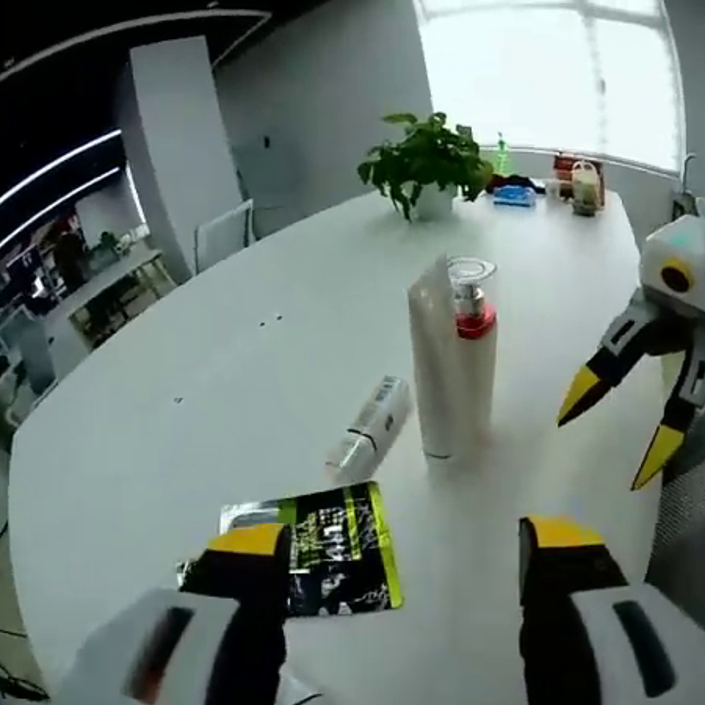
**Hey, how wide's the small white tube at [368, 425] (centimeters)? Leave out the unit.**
4.7

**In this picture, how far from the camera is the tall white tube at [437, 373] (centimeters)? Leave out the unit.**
20.7

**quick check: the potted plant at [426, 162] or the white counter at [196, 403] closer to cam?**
white counter

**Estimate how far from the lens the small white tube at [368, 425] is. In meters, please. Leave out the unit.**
0.309

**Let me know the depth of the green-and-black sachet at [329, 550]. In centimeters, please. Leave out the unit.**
24.2

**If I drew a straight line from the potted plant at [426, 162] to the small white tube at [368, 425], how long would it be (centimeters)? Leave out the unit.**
74.7

